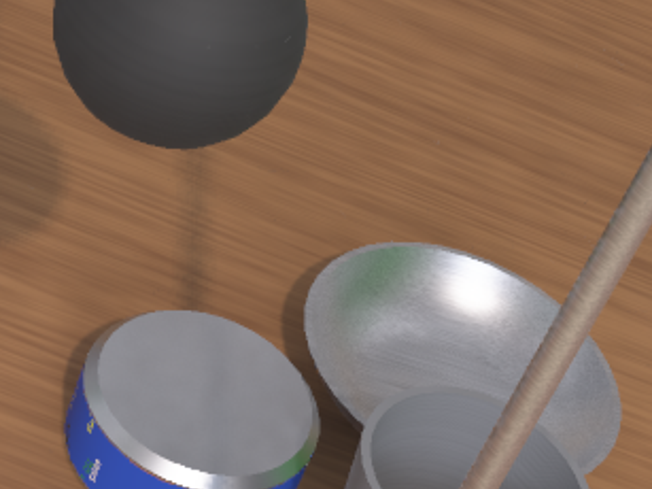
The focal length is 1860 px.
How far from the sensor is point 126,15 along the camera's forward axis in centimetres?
38.6

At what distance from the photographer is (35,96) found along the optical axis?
31.11 inches

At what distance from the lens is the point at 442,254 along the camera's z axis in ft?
2.48

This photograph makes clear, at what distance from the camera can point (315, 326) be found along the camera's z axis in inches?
27.74

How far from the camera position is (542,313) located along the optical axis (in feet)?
2.48

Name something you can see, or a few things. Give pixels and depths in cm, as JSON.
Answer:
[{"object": "can", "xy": [190, 426], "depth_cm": 62.6}, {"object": "ball", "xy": [179, 22], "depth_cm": 38.4}, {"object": "bowl", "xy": [449, 339], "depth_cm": 75.3}]
